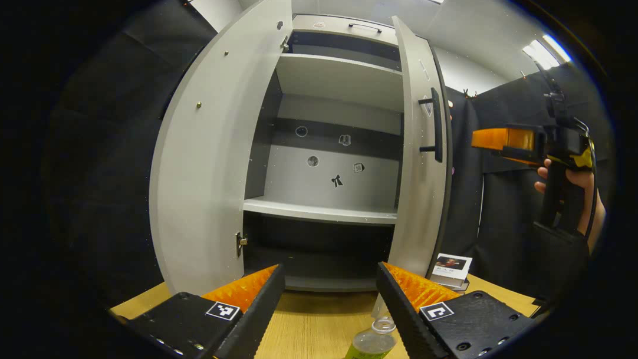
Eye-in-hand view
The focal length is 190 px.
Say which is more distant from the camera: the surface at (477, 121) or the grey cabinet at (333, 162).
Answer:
The surface at (477, 121).
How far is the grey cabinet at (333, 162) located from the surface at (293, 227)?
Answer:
29 cm.
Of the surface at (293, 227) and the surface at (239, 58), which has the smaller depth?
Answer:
The surface at (239, 58).
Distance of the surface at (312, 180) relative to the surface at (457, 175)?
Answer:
86 cm.
